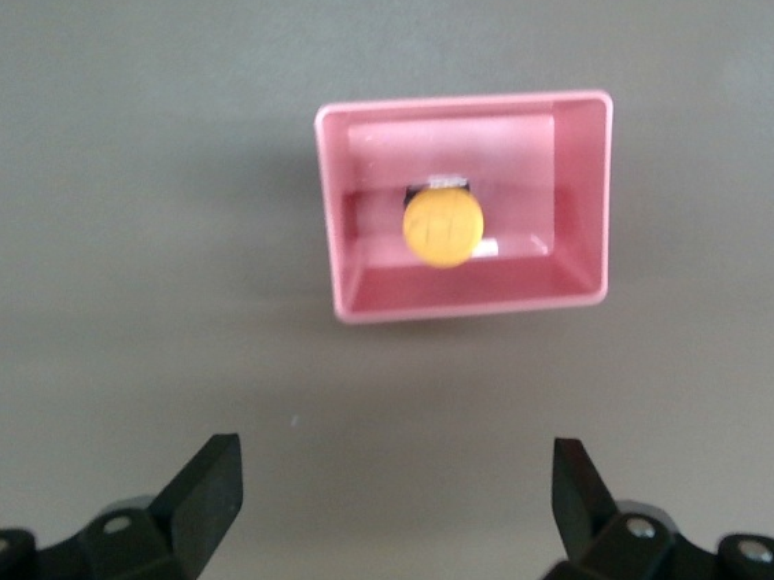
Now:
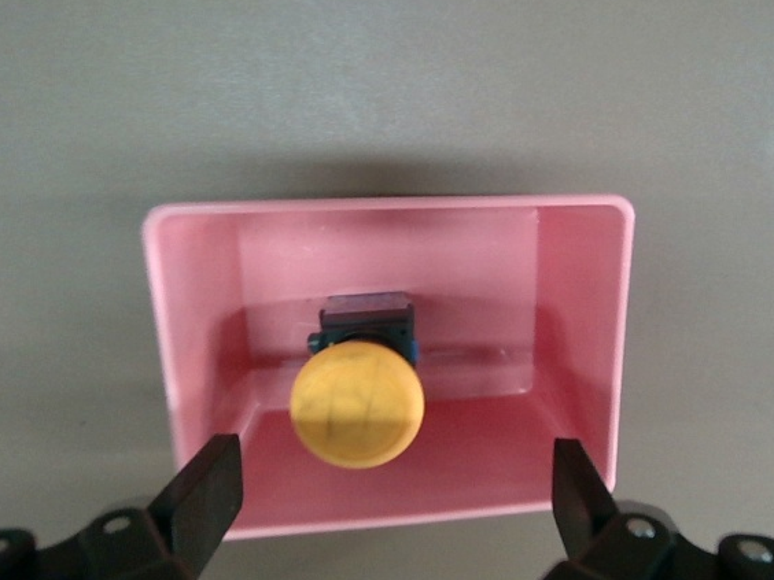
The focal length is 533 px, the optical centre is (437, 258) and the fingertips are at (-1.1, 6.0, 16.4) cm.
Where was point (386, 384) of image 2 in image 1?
[461, 208]
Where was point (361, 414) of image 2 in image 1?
[446, 227]
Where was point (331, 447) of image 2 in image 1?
[428, 250]
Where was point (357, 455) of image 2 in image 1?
[443, 255]
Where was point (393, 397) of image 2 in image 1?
[466, 217]
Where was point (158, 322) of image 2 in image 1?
[325, 180]
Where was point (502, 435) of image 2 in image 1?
[533, 273]
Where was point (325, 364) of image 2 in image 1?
[424, 199]
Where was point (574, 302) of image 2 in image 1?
[577, 174]
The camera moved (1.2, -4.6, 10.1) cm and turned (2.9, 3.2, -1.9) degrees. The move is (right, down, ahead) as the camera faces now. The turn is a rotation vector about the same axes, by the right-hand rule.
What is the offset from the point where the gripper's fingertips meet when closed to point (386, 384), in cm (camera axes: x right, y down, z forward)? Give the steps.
Same point in image 1: (461, 208)
Lens distortion: small
With the camera's turn undone = (461, 208) rotated by (-2.9, -3.2, 1.9) degrees = (432, 235)
Shift in y = 235 - 384 = -149 px
Pixels from centre = 235 - 258 = -23 px
Depth = (focal length * move down - pixels from centre * move ahead) / shift = (533 * (-4.6) - (-23) * 10.1) / (-149) = (-2451.8 - (-232.3)) / (-149) = -2219.5 / (-149) = 14.9 cm
Right of the camera = (x - centre x) * depth / focal length = (386 - 437) * 14.9 / 533 = -1.4 cm
Down from the camera = (y - centre y) * depth / focal length = (384 - 258) * 14.9 / 533 = 3.5 cm
From the fingertips = (right, down, depth) - fingertips = (-1.4, 3.5, 14.9) - (-1.1, 6.0, 16.4) = (-0.3, -2.5, -1.5) cm
If I closed now, would that point be between the fingertips? no
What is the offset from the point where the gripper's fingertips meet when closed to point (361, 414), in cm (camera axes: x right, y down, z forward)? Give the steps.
Same point in image 1: (446, 227)
Lens distortion: small
With the camera's turn undone = (446, 227) rotated by (-2.9, -3.2, 1.9) degrees = (417, 254)
Shift in y = 254 - 414 = -160 px
Pixels from centre = 254 - 258 = -4 px
Depth = (focal length * move down - pixels from centre * move ahead) / shift = (533 * (-4.6) - (-4) * 10.1) / (-160) = (-2451.8 - (-40.4)) / (-160) = -2411.4 / (-160) = 15.1 cm
Right of the camera = (x - centre x) * depth / focal length = (361 - 437) * 15.1 / 533 = -2.2 cm
Down from the camera = (y - centre y) * depth / focal length = (414 - 258) * 15.1 / 533 = 4.4 cm
From the fingertips = (right, down, depth) - fingertips = (-2.2, 4.4, 15.1) - (-1.1, 6.0, 16.4) = (-1.1, -1.6, -1.3) cm
If I closed now, would that point be between the fingertips? maybe
